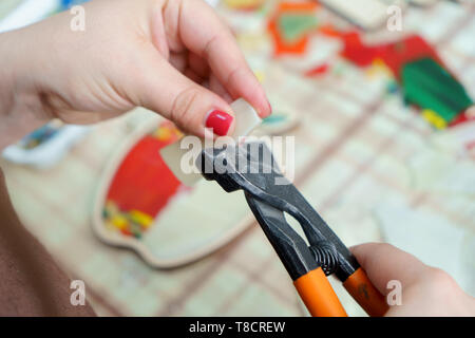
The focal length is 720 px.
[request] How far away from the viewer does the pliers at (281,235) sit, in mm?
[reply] 361 mm
